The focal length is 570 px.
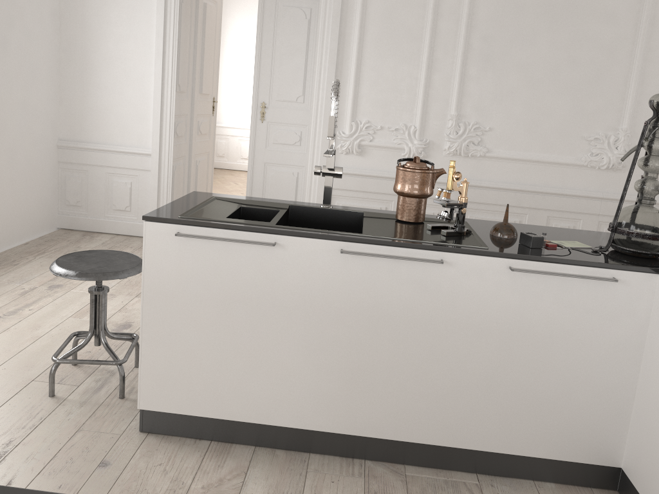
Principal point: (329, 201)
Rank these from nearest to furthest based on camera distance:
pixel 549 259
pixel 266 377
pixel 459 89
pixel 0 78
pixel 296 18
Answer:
1. pixel 549 259
2. pixel 266 377
3. pixel 0 78
4. pixel 459 89
5. pixel 296 18

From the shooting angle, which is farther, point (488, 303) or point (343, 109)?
point (343, 109)

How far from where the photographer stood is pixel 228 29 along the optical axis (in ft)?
32.7

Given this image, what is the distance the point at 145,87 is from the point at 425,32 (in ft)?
8.06

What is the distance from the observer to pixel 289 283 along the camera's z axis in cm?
212

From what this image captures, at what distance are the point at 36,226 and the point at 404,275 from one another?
3.97 metres

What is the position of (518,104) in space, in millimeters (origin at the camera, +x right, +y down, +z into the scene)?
(1592, -818, 4794)

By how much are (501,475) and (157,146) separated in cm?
389

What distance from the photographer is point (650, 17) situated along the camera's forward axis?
4.61 meters

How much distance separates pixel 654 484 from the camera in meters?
1.92

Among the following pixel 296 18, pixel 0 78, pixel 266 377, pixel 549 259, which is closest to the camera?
pixel 549 259

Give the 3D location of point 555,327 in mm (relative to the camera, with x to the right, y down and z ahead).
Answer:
(828, 462, 2081)

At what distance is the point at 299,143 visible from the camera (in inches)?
218

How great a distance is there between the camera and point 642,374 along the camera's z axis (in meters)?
2.07

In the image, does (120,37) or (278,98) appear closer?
(120,37)

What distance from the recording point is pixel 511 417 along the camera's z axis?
215 centimetres

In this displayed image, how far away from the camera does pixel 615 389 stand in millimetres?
2104

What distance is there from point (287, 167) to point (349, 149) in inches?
34.6

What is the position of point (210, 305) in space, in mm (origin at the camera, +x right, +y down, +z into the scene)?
(-451, 397, 2162)

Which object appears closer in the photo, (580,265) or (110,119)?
(580,265)

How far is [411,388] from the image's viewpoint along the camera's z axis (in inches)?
85.1

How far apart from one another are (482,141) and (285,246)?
320cm

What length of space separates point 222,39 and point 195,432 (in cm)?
873
